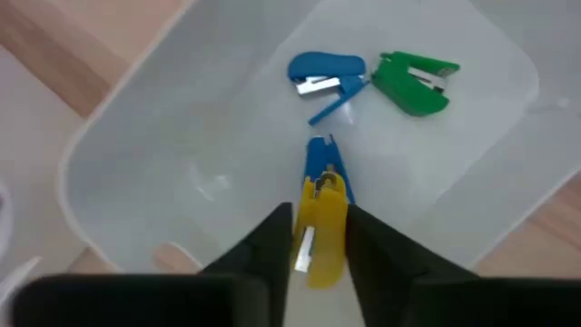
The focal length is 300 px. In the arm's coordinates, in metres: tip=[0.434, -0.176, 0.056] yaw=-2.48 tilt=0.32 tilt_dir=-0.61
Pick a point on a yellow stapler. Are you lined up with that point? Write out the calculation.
Yellow stapler: at (320, 231)
Where the gripper would land: (320, 217)
Error right in the image ≈ 0.000 m
Error up in the image ≈ -0.003 m
Image right, in the arm's axes = (cos(yaw), sin(yaw)) = (cos(-2.48), sin(-2.48)) = (-0.789, -0.614)
Image up, in the arm's axes = (-sin(yaw), cos(yaw)) = (0.614, -0.789)
Move = error right * image right + error up * image up = 0.000 * (-0.789, -0.614) + (-0.003) * (0.614, -0.789) = (-0.002, 0.002) m
Goal = tip + move = (0.434, -0.176) + (-0.002, 0.002) = (0.432, -0.174) m
Length of the move = sqrt((-0.002)^2 + 0.002^2) = 0.003 m
Lined up (within 0.02 m)? 0.003 < 0.02, so yes
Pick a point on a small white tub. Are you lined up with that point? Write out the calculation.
Small white tub: at (137, 154)
Where the gripper would land: (320, 217)
Error right in the image ≈ -0.078 m
Error up in the image ≈ 0.022 m
Image right, in the arm's axes = (cos(yaw), sin(yaw)) = (cos(-2.48), sin(-2.48)) = (-0.789, -0.614)
Image up, in the arm's axes = (-sin(yaw), cos(yaw)) = (0.614, -0.789)
Move = error right * image right + error up * image up = -0.078 * (-0.789, -0.614) + 0.022 * (0.614, -0.789) = (0.075, 0.031) m
Goal = tip + move = (0.434, -0.176) + (0.075, 0.031) = (0.509, -0.145) m
Length of the move = sqrt(0.075^2 + 0.031^2) = 0.081 m
Lined up (within 0.02 m)? 0.081 >= 0.02, so no
